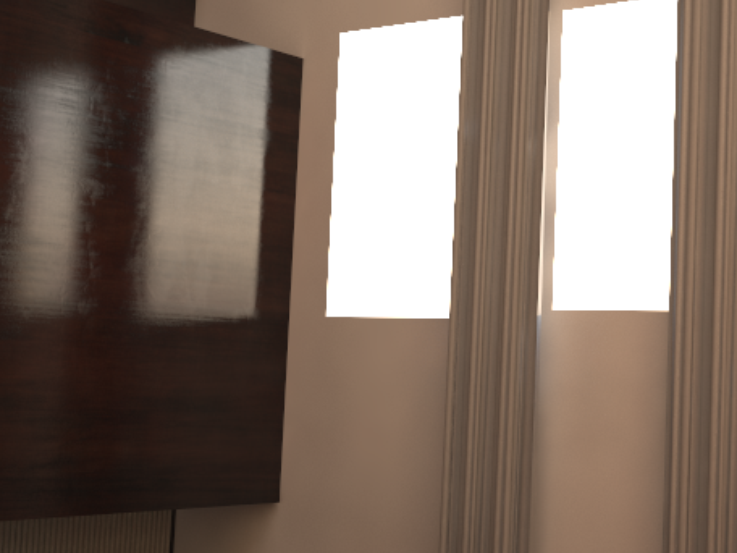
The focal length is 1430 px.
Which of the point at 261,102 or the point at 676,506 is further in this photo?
the point at 261,102

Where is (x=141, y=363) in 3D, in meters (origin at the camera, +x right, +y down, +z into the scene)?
(-0.81, 0.31, 5.18)

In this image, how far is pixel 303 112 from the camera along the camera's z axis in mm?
5808

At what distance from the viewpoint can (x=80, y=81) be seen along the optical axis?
498 cm

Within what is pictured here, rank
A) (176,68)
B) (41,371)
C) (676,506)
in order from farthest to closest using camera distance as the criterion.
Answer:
1. (176,68)
2. (41,371)
3. (676,506)

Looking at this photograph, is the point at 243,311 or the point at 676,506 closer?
the point at 676,506

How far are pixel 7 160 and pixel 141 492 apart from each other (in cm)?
128

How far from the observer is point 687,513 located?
450 cm

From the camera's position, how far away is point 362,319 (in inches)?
217

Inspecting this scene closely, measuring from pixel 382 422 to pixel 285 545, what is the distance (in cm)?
69

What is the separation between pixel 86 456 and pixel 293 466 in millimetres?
971

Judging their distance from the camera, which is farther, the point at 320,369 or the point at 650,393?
the point at 320,369

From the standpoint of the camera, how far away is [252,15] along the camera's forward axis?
6.04 metres

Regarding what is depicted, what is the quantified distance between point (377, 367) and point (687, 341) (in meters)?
1.37

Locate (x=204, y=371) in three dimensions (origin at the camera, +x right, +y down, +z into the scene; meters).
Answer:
(-0.61, 0.35, 5.42)

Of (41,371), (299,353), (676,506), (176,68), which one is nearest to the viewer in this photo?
(676,506)

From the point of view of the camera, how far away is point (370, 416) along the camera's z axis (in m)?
5.45

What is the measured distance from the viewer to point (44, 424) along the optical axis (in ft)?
16.0

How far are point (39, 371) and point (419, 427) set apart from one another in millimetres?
1378

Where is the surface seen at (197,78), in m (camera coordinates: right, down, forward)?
(-0.64, -0.74, 5.39)

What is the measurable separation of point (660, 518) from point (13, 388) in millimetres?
2149

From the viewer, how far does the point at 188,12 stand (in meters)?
6.25

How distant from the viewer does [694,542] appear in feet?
14.7
